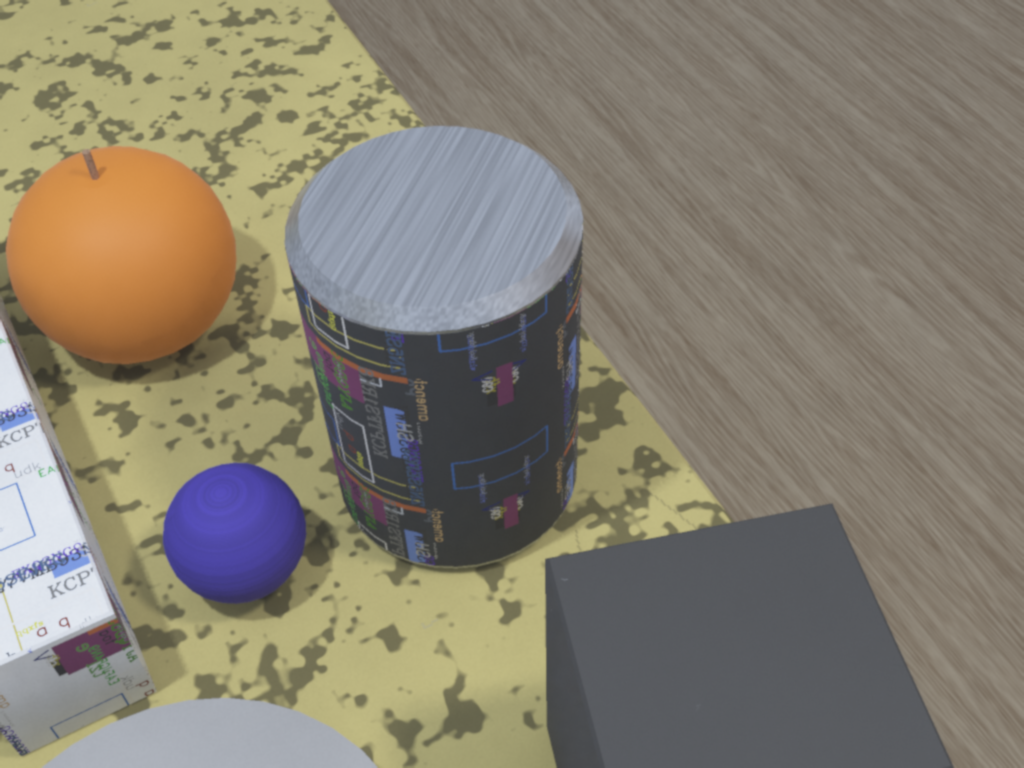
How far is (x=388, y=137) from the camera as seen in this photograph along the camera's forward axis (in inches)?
12.48

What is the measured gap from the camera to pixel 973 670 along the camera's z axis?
3.405 feet

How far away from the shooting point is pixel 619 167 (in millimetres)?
1477

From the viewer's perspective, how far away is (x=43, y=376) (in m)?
0.413

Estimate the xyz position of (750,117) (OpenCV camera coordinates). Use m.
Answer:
(0.301, -0.336, 1.533)

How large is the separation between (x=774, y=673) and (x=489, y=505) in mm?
111

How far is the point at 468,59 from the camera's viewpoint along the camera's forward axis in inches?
64.11

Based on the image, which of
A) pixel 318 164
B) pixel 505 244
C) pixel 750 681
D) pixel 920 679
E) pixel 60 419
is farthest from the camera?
pixel 920 679

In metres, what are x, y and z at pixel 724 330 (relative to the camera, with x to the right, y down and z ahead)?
(0.227, -0.057, 1.299)

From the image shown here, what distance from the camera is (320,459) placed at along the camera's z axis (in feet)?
1.271

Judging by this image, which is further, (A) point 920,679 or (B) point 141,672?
(A) point 920,679

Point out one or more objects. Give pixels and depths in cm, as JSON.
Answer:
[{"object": "can", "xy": [444, 338], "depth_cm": 28.0}]

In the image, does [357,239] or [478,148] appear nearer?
[357,239]

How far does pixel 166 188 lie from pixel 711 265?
1040 mm

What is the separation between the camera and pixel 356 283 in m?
0.283

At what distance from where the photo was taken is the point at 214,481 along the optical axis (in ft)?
1.097

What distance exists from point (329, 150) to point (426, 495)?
20.8cm

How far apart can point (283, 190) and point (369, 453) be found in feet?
0.604
